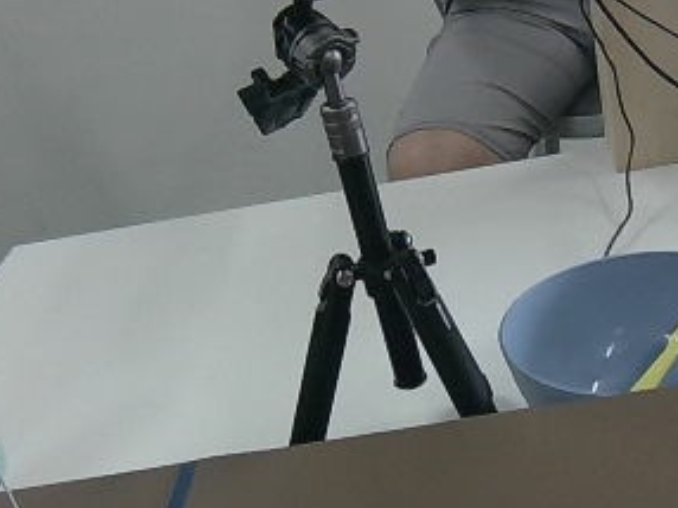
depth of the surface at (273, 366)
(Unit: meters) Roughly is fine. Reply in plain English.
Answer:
From the lens, the surface at (273, 366) is about 0.99 meters away.
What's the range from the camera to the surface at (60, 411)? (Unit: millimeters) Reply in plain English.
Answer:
In camera coordinates, the surface at (60, 411) has a depth of 999 millimeters.
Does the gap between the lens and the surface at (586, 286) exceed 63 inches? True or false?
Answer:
False
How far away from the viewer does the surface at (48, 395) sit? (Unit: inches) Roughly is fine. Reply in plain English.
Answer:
In camera coordinates, the surface at (48, 395) has a depth of 41 inches.
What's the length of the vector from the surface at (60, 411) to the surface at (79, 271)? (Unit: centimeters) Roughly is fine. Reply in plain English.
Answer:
Straight-line distance, the surface at (60, 411) to the surface at (79, 271): 31 centimeters.
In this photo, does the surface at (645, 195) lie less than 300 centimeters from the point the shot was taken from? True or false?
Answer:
True
